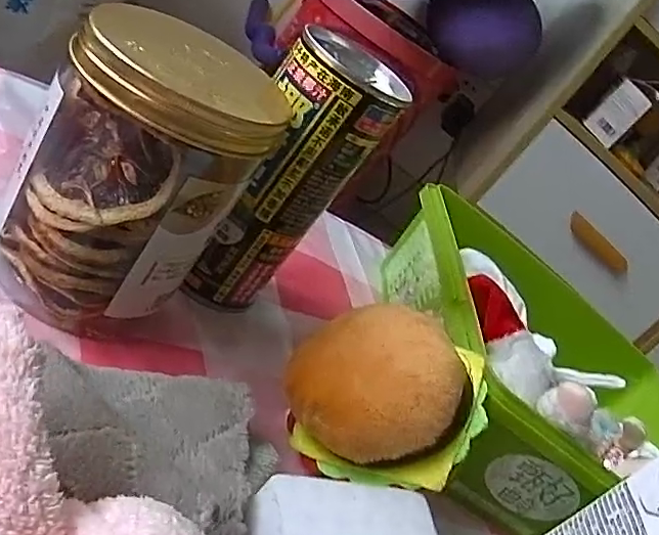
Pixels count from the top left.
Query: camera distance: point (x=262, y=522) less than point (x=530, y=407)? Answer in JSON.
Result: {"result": true}
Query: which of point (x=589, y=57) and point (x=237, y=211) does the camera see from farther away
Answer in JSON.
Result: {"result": "point (x=589, y=57)"}
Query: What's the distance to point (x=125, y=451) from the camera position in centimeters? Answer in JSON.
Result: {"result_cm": 22.0}
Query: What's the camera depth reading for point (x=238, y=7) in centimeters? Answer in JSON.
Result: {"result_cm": 132.2}
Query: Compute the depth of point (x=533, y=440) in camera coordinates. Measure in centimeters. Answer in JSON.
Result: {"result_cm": 33.0}
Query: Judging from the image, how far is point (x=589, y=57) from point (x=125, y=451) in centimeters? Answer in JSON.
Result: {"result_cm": 99.9}
